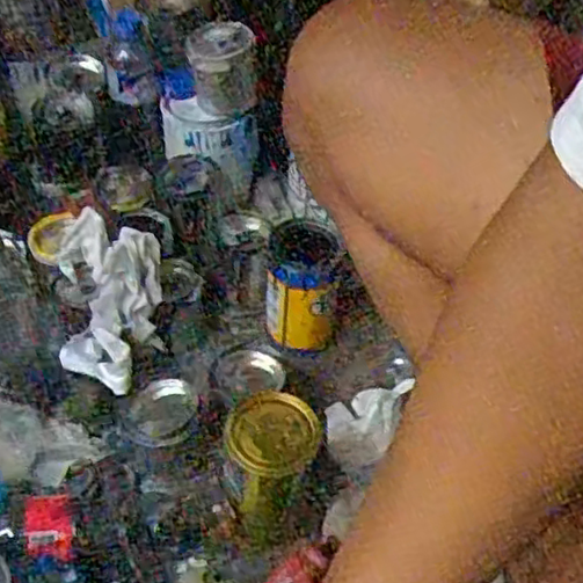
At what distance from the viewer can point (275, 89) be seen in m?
0.851

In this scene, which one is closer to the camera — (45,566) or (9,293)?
(45,566)

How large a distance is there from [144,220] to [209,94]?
0.152 m

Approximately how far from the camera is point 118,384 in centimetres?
68.6

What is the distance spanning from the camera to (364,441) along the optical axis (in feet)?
2.470

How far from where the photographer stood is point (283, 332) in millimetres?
792

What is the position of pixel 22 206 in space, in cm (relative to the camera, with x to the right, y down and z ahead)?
(-28.6, -9.0, 82.9)

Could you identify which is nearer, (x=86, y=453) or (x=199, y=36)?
(x=86, y=453)

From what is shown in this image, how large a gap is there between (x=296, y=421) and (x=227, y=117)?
1.249 feet

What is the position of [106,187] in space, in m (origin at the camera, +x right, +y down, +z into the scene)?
(-0.206, -0.116, 0.868)

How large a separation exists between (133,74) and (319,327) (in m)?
0.348

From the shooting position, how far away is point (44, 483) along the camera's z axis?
0.681 metres

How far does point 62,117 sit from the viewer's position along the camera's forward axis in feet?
2.780

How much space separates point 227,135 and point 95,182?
15.6cm

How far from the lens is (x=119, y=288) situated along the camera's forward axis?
73.2 cm

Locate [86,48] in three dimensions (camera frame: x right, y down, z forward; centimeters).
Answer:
(-24.5, -29.1, 92.9)

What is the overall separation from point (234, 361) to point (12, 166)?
33.1 cm

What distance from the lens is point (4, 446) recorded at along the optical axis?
71.5 cm

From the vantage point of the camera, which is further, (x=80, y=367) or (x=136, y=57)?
(x=136, y=57)

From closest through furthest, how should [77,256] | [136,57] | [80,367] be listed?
[80,367], [77,256], [136,57]

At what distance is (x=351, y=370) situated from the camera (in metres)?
0.830

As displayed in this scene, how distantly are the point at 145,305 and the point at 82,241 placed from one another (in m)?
0.100

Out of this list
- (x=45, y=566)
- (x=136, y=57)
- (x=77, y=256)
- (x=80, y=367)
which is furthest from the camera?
(x=136, y=57)
